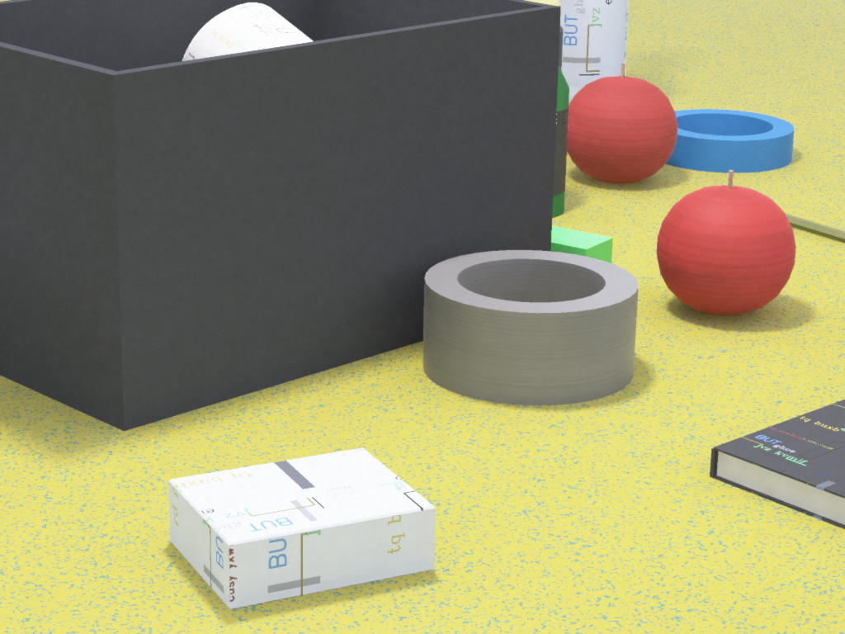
- From where the camera stands, is the box near x=300, y=527 or the point at x=682, y=390 closer?
- the box near x=300, y=527
- distance the point at x=504, y=534 and the box near x=300, y=527
- 10.5 centimeters
- How long would a straight line from the point at x=507, y=88 to the point at x=682, y=390 be?
- 19.3 centimeters
- At what distance from the camera does the point at x=158, y=27 appear?
- 114.3 centimeters
- How far into the scene is the point at x=422, y=189, counting from the camera?
- 104.8 centimeters
